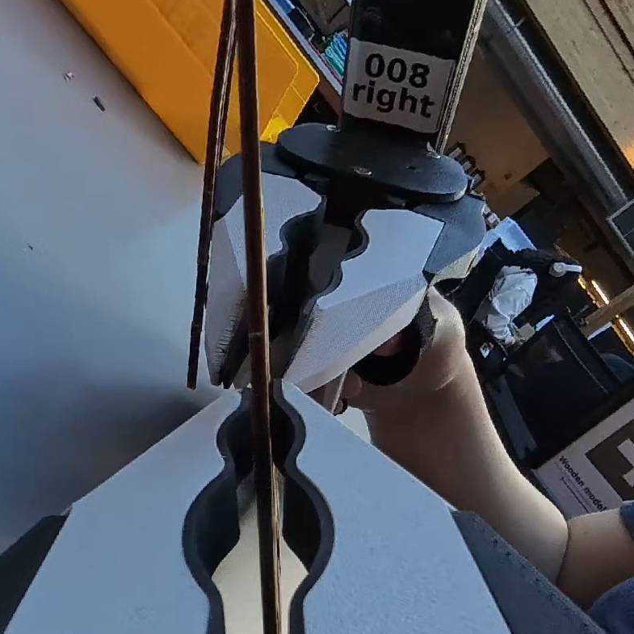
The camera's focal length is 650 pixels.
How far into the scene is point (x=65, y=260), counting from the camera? 0.266m, roughly.
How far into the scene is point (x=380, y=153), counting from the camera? 0.267m, roughly.
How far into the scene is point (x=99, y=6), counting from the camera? 0.510m, roughly.
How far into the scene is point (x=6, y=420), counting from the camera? 0.176m, roughly.
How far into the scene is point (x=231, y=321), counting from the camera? 0.164m, roughly.
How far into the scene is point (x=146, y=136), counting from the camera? 0.474m, roughly.
